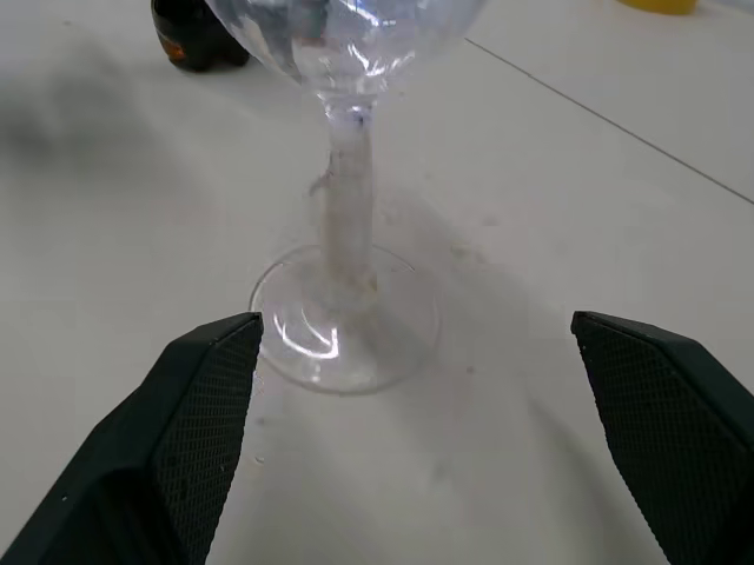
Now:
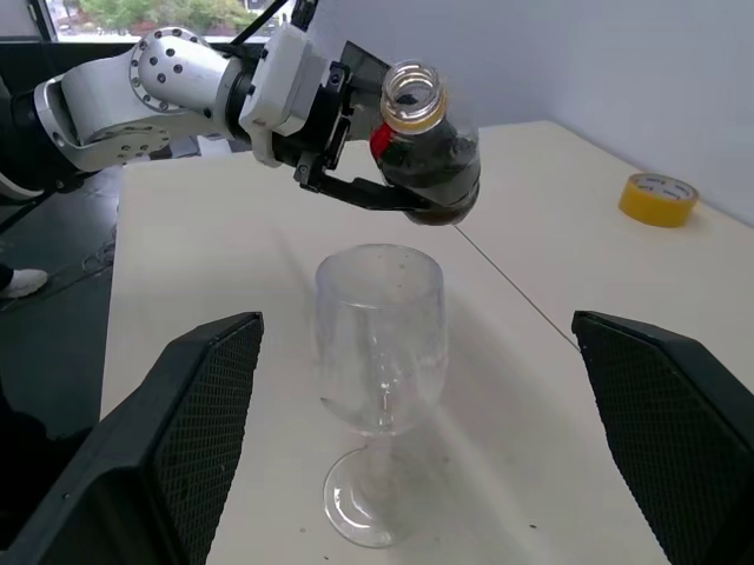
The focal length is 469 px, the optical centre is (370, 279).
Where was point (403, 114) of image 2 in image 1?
out of view
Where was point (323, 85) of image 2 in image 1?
out of view
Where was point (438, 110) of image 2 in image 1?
out of view
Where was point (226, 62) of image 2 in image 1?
out of view
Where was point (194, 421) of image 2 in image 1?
on the gripper
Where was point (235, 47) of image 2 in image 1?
out of view
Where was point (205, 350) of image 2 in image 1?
on the gripper
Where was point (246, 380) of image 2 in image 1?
on the gripper
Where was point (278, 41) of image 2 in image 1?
out of view
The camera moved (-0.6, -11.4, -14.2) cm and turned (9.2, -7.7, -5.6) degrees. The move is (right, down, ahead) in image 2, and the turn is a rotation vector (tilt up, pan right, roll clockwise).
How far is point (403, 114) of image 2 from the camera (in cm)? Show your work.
In image 1: out of view, so can't triangulate
Depth ≈ 22.1 cm
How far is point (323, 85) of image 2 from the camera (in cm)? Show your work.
In image 1: out of view, so can't triangulate
Depth ≈ 27.0 cm
